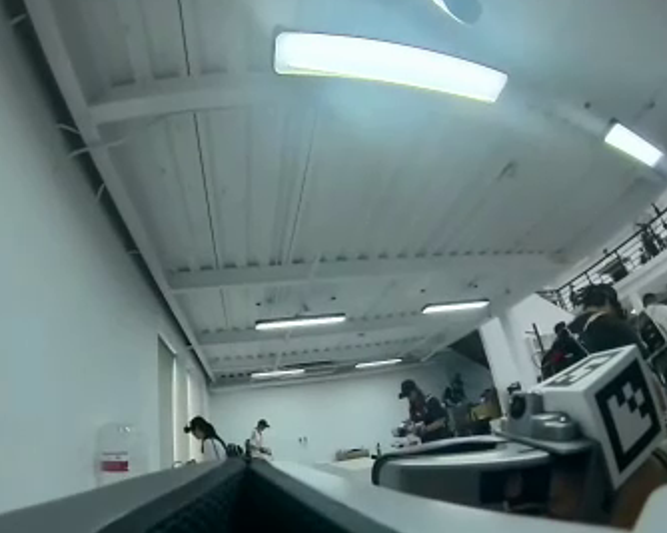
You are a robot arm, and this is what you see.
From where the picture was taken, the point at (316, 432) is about 461 centimetres away.
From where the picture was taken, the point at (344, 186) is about 242 centimetres away.
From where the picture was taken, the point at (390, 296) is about 446 centimetres away.
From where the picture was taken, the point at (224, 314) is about 373 centimetres away.
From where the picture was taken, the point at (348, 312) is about 468 centimetres away.
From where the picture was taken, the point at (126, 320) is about 187 centimetres away.
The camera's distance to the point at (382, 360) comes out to 536 centimetres.
